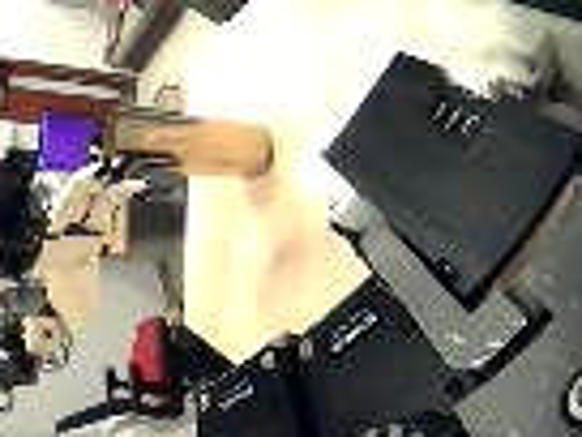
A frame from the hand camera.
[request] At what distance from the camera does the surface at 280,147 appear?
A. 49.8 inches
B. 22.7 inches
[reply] B. 22.7 inches
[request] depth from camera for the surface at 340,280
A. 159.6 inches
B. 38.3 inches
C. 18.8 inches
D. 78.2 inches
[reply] C. 18.8 inches
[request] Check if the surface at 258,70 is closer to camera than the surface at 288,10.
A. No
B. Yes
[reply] A. No
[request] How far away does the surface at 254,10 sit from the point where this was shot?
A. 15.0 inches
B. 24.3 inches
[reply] B. 24.3 inches
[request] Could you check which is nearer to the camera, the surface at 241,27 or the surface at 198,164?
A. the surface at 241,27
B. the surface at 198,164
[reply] B. the surface at 198,164
